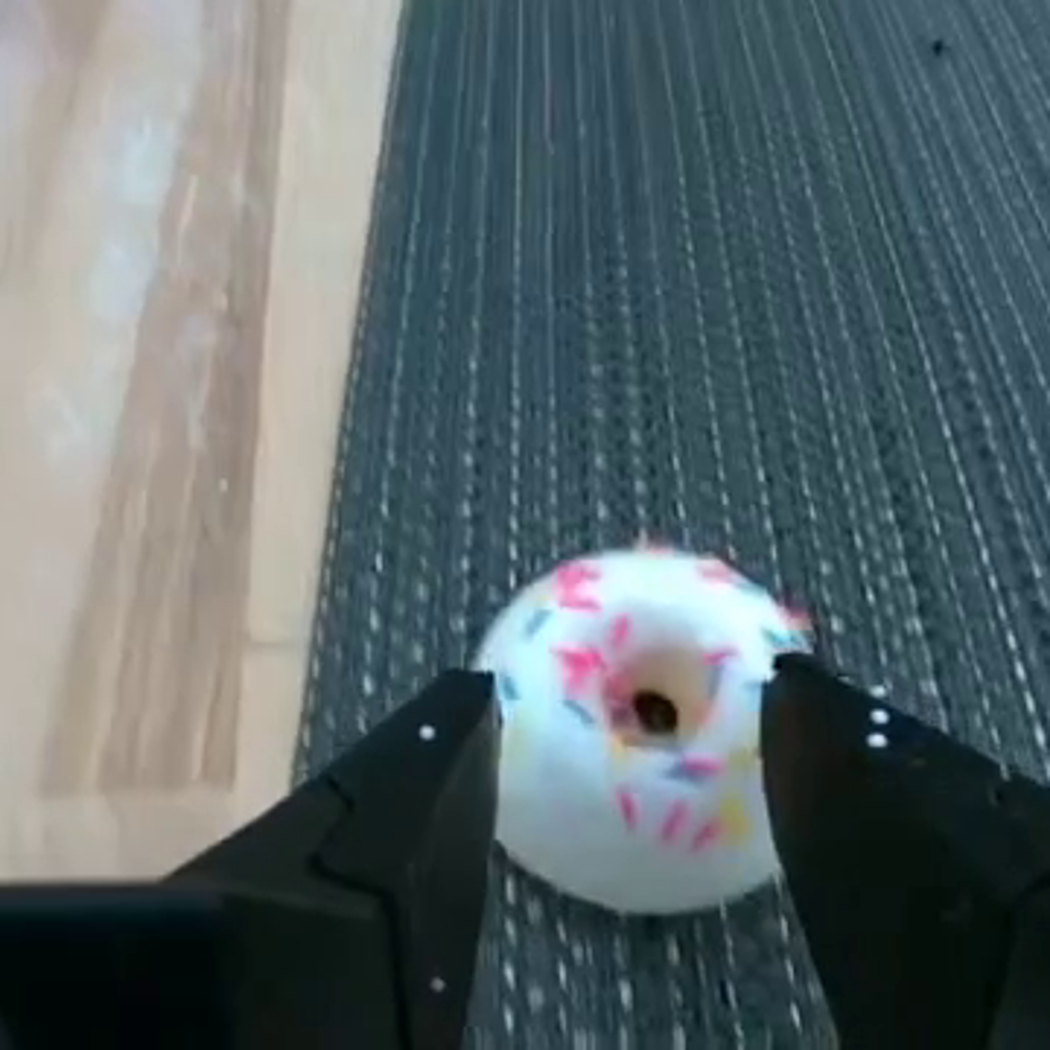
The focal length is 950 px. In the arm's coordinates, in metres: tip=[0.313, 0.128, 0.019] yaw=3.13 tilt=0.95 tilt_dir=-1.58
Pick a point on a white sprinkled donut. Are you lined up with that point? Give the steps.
White sprinkled donut: pixel (643, 724)
Going straight down, the gripper lands at: (623, 724)
Gap right in the image ~ 0.003 m
Gap up in the image ~ 0.003 m
Image right, in the arm's axes = (cos(yaw), sin(yaw)) = (cos(3.13), sin(3.13)) = (-1.000, 0.012)
Image up, in the arm's axes = (-sin(yaw), cos(yaw)) = (-0.012, -1.000)
Move = gap right * image right + gap up * image up = 0.003 * (-1.000, 0.012) + 0.003 * (-0.012, -1.000) = (-0.003, -0.003) m
New position = tip + move = (0.313, 0.128) + (-0.003, -0.003) = (0.310, 0.125) m
Length of the move = sqrt((-0.003)**2 + (-0.003)**2) = 0.004 m
Lined up (within 0.02 m)? 0.004 < 0.02, so yes
